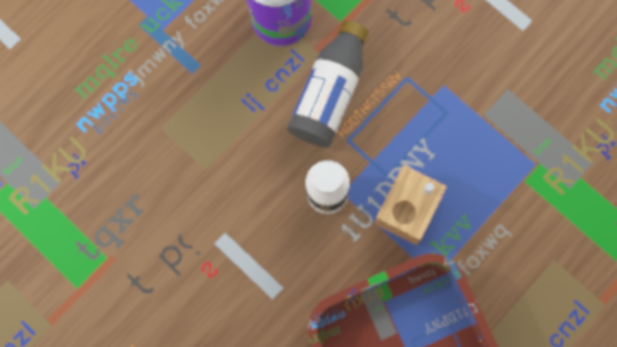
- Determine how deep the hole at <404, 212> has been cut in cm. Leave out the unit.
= 1.2
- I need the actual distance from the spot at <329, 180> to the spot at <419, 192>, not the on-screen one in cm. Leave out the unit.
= 10.2
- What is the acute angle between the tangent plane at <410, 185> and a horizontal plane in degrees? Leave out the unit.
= 0
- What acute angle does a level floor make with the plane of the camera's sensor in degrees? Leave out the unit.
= 12
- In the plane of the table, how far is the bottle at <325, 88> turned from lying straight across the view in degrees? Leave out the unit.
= 67
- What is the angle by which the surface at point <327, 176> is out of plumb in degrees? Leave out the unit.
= 90
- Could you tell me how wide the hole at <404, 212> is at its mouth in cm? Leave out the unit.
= 2.5
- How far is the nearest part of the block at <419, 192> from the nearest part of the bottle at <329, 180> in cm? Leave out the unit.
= 3.7
